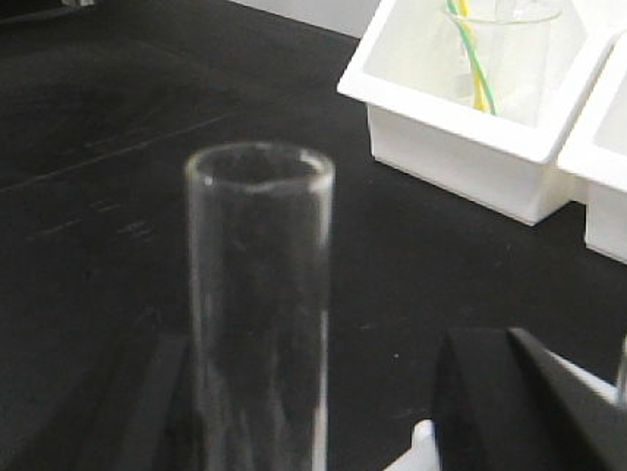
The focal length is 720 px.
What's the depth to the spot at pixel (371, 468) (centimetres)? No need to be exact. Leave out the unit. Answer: 28
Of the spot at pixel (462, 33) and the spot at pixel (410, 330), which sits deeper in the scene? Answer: spot at pixel (462, 33)
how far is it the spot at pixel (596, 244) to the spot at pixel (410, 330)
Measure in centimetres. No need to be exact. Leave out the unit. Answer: 13
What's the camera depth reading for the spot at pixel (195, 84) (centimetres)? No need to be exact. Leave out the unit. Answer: 65
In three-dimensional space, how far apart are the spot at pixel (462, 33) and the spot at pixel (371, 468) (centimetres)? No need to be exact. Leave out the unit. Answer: 31
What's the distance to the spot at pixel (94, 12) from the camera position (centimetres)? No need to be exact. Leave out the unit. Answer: 87
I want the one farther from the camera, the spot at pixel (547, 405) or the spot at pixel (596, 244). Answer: spot at pixel (596, 244)
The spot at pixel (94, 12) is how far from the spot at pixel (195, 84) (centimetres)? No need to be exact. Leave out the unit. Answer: 30
